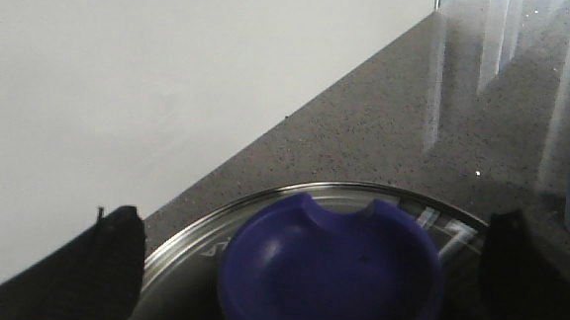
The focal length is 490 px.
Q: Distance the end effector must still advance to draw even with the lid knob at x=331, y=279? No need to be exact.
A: 2 cm
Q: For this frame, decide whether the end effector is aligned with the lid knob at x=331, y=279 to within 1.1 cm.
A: no
